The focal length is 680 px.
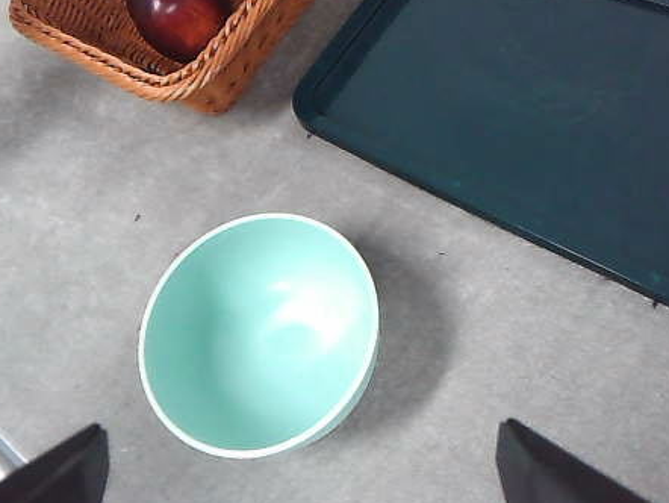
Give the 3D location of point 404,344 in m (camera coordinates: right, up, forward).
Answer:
(0.036, -0.048, 0.354)

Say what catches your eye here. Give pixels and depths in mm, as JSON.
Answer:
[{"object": "dark flat tray", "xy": [550, 115], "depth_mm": 384}]

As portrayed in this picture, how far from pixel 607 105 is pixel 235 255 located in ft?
0.704

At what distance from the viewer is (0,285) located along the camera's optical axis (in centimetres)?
44.6

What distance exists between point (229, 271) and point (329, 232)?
68 millimetres

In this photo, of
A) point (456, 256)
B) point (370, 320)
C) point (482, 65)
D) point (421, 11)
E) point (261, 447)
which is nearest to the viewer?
point (261, 447)

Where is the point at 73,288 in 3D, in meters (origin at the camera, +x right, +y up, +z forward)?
(-0.167, -0.024, 0.429)

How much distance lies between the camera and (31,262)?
0.448m

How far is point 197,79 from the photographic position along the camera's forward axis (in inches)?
15.45

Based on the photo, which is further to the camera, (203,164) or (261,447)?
(203,164)

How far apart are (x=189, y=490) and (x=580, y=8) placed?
34.8cm

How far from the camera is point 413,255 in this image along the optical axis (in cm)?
37.4

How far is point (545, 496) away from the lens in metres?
0.102

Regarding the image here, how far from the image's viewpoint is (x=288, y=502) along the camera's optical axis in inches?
13.16

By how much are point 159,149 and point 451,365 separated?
0.247 m

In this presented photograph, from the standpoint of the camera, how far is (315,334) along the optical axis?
0.371 meters

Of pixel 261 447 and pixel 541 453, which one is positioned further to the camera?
pixel 261 447

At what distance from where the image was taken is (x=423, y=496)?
318 millimetres
